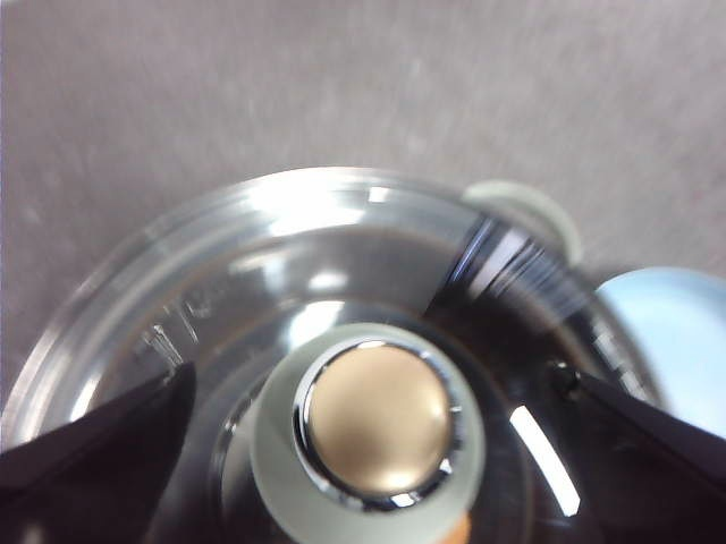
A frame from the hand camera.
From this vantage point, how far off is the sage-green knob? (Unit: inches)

5.5 inches.

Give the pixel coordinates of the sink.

Not in the image.

